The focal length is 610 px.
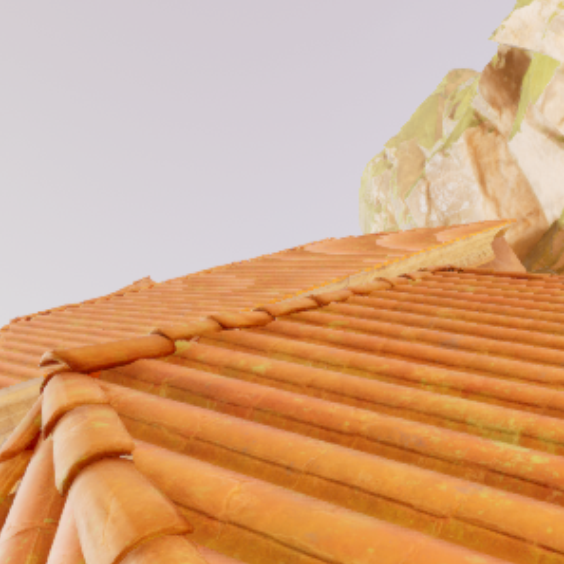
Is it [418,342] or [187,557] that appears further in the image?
[418,342]

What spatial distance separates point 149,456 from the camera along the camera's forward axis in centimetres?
152

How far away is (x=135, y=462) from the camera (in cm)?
150

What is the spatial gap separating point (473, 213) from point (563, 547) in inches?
875

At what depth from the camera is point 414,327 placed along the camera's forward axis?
2958mm

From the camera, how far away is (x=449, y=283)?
159 inches

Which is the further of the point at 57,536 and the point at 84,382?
the point at 84,382

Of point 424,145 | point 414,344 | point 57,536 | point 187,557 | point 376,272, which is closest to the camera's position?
point 187,557

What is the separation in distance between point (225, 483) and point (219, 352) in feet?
3.58

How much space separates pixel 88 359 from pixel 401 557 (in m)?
1.44

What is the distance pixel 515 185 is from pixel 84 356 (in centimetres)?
2071

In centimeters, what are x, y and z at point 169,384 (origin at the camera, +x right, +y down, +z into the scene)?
(-36, 36, 212)

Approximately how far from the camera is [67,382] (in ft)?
6.60

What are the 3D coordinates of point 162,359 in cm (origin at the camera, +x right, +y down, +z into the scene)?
(-45, 32, 251)

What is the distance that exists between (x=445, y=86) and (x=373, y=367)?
4521 cm

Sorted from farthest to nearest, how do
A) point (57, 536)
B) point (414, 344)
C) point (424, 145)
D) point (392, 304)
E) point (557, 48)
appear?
point (424, 145) → point (557, 48) → point (392, 304) → point (414, 344) → point (57, 536)

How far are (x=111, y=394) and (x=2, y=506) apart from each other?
419mm

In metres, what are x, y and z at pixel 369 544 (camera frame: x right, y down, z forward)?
(0.17, 0.50, 1.10)

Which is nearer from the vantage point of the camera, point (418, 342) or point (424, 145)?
point (418, 342)

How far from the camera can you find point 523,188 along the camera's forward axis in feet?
67.2

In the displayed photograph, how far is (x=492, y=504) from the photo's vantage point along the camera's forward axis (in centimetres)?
121

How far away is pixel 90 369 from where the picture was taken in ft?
7.10

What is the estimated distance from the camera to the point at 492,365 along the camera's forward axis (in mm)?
2223
